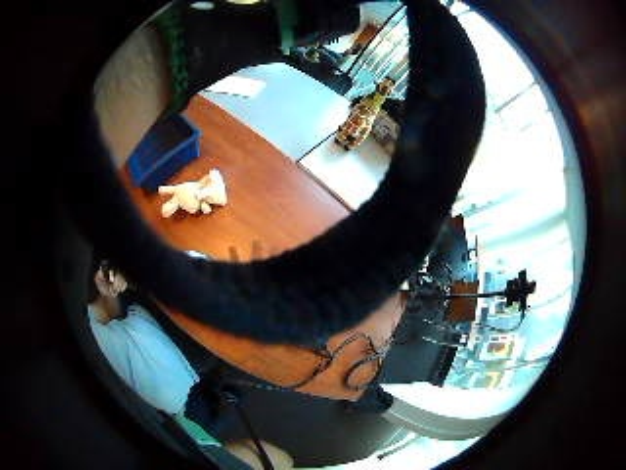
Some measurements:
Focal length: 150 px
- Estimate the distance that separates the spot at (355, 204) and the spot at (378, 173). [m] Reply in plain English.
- Close to 0.254 metres.
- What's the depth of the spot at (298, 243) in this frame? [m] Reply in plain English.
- Maybe 0.432 metres.
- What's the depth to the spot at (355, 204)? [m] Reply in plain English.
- That's 0.558 metres.
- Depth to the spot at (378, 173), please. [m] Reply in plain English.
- About 0.672 metres from the camera.
